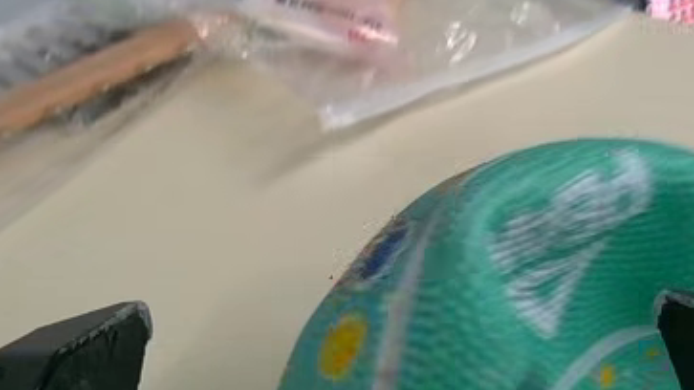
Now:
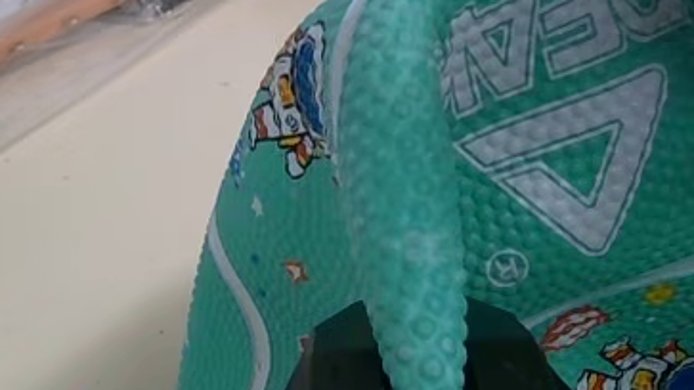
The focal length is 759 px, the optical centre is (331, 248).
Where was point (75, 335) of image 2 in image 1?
out of view
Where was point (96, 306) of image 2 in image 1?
out of view
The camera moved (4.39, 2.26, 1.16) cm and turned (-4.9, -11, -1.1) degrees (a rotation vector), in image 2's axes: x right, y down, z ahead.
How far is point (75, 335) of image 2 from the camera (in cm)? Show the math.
Same point in image 1: out of view, so can't triangulate
Depth ≈ 25.9 cm
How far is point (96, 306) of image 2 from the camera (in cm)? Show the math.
Same point in image 1: out of view, so can't triangulate
Depth ≈ 26.7 cm
